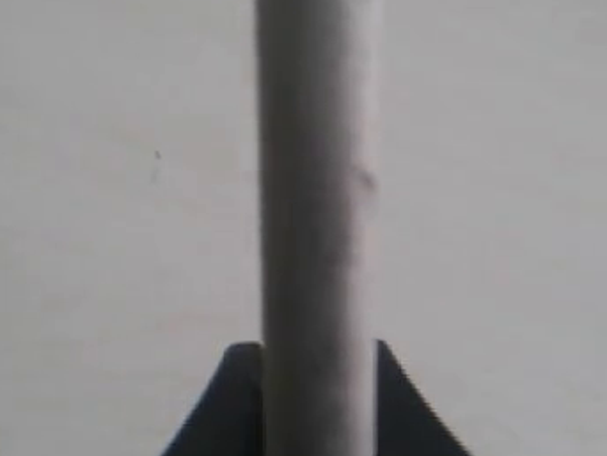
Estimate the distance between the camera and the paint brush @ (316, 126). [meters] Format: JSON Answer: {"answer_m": 0.071}
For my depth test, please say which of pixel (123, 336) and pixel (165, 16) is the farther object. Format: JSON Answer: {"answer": "pixel (165, 16)"}
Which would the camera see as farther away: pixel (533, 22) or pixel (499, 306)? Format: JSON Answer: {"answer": "pixel (533, 22)"}
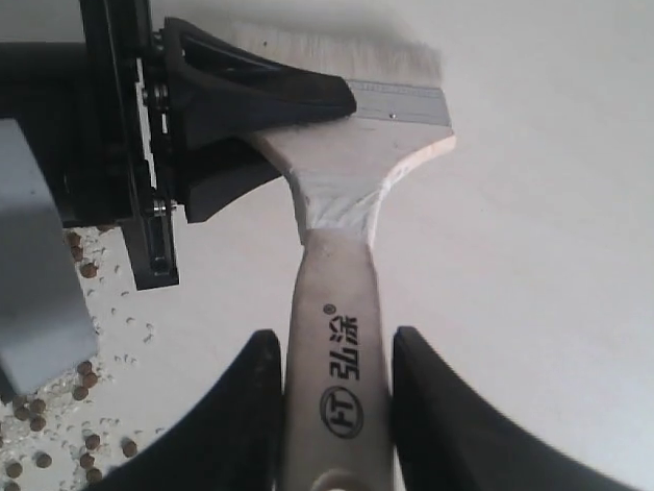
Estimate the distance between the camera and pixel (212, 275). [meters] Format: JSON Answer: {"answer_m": 0.286}
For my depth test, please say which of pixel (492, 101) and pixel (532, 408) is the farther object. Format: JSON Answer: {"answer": "pixel (492, 101)"}
